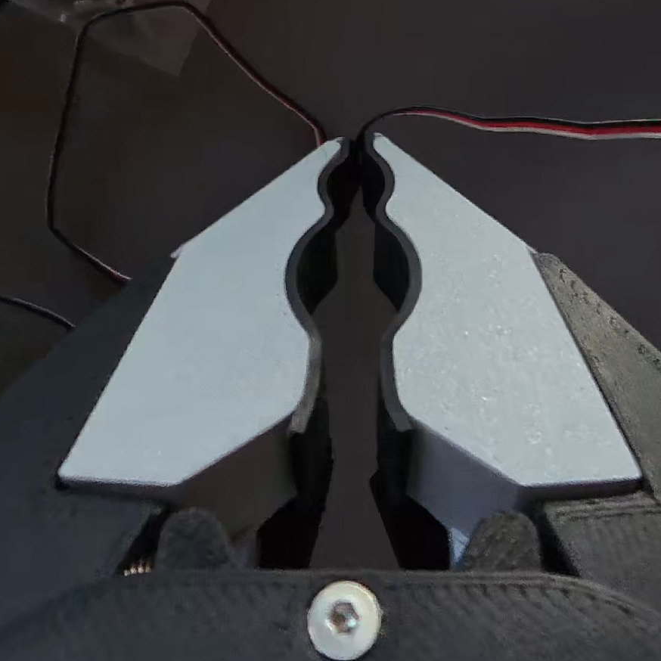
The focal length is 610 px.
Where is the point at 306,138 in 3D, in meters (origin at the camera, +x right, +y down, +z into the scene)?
(-0.006, -0.049, 0.146)

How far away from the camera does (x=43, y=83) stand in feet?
0.399

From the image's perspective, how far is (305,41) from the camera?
0.138 metres

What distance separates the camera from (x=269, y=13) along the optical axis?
5.24 inches

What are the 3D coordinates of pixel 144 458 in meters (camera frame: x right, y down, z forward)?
(-0.020, 0.013, 0.073)

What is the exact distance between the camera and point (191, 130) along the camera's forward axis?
13.5 centimetres

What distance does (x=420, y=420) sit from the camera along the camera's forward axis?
0.074m

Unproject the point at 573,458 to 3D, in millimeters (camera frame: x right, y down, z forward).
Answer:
(27, 13, 70)

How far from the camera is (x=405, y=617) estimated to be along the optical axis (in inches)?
2.23

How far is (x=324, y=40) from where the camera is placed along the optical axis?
0.140 metres

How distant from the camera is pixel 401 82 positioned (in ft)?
0.493

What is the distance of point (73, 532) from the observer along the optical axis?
0.068 m
